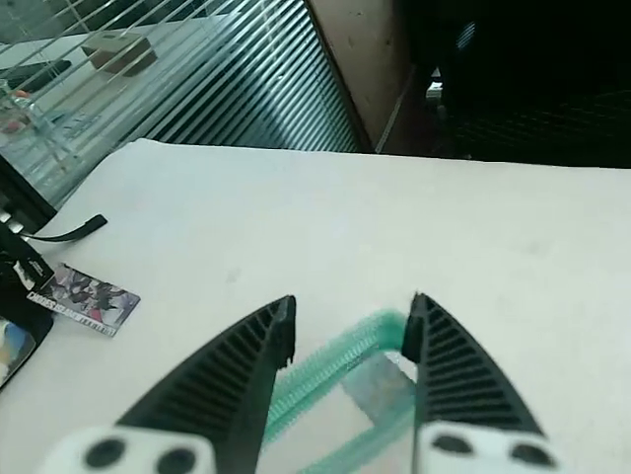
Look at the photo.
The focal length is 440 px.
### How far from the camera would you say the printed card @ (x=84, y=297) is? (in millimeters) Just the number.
475

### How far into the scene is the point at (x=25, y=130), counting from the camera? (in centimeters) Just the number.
68.1

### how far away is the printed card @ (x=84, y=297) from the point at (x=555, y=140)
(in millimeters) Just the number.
666

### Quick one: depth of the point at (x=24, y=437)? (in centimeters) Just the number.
40.7

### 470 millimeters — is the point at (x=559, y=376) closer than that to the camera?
Yep.

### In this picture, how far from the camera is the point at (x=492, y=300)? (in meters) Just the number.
0.361

